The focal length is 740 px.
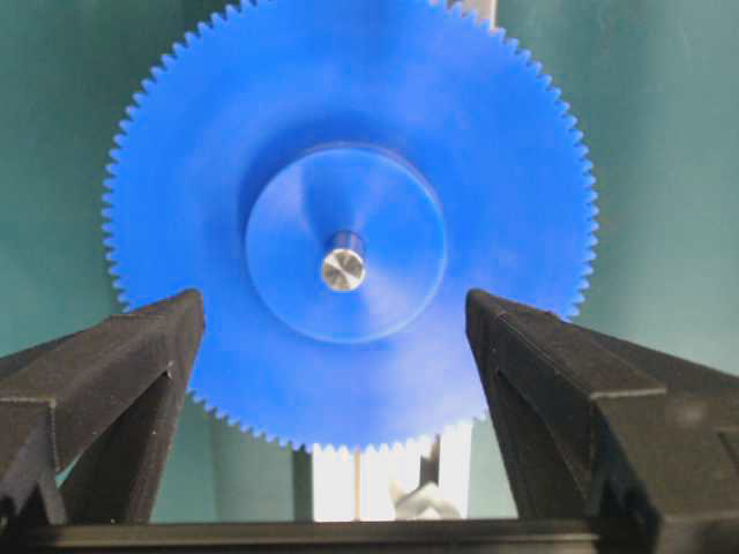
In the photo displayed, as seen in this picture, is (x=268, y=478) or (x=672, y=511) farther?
(x=268, y=478)

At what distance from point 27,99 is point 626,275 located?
241 millimetres

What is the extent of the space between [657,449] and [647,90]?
215 millimetres

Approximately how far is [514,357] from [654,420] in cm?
3.8

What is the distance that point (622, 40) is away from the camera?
0.266 metres

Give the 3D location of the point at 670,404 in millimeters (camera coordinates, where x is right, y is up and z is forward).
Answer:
(40, -17, 94)

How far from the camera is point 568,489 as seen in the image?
0.126 m

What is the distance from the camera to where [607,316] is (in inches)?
11.85

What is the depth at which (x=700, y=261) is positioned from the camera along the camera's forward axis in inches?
11.55

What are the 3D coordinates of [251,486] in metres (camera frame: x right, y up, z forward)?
(-0.045, -0.093, 0.318)

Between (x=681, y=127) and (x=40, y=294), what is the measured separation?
0.258 m

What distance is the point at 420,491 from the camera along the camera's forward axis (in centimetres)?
29.1

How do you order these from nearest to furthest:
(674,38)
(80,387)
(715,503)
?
1. (715,503)
2. (80,387)
3. (674,38)

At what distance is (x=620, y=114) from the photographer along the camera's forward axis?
27.3cm

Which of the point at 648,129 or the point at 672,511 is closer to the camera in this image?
the point at 672,511

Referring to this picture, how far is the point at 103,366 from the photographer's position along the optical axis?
0.377 feet

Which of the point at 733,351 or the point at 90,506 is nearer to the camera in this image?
the point at 90,506

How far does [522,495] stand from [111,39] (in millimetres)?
217

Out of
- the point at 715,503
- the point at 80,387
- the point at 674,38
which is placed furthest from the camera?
the point at 674,38

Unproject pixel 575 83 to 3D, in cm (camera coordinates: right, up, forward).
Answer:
(8.1, 7.0, 27.0)

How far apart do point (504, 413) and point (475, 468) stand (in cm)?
18.2

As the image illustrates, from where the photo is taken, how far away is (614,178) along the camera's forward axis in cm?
28.2

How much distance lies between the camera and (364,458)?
0.291 m
